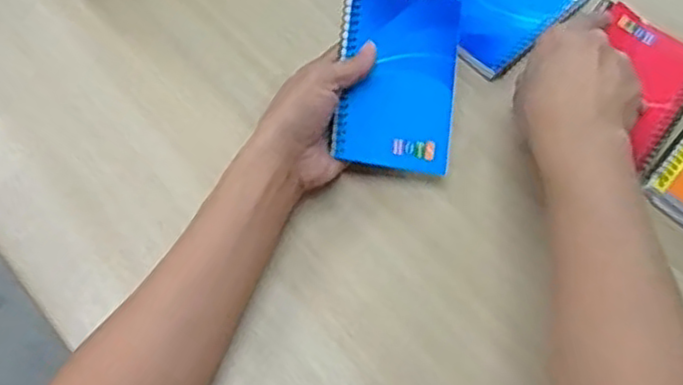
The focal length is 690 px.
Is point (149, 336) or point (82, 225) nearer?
point (149, 336)

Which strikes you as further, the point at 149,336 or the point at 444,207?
the point at 444,207

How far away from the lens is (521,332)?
0.468 meters

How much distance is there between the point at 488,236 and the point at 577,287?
0.141m

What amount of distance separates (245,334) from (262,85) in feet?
0.627

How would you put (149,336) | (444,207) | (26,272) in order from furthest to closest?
(444,207), (26,272), (149,336)

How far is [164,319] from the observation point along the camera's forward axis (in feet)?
1.309

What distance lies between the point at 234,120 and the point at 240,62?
0.055m

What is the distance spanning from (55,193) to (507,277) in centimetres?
31.6

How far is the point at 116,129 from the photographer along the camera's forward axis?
0.511 metres

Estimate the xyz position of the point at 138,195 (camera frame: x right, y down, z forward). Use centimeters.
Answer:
(-14.7, 0.2, 48.5)

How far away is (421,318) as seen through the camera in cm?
47.1

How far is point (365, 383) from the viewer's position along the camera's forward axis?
452 mm

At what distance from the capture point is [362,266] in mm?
479

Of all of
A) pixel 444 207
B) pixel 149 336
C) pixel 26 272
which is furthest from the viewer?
pixel 444 207

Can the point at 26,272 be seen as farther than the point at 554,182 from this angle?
Yes

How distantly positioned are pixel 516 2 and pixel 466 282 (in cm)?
24.8

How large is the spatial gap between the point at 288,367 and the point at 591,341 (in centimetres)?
19.1

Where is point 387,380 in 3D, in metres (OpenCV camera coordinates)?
(0.026, 0.117, 0.455)

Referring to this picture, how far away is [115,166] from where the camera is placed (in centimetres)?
49.4

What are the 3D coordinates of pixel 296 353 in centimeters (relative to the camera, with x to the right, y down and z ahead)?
(-3.1, 10.2, 45.3)

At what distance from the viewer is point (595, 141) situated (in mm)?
407

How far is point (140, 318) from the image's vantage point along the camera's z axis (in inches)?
15.69
